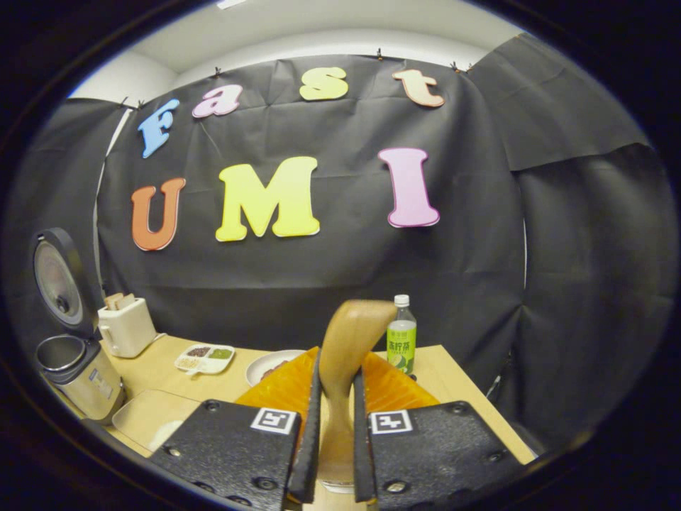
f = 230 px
please estimate depth for the surface at x=457, y=382
Use cm. Round it.
=> 36 centimeters
The surface at x=443, y=129 is how far from the camera in cm? Round it.
=> 65 centimeters
Estimate the distance between the camera and the surface at x=277, y=157. Use cm. Round it.
=> 69 centimeters
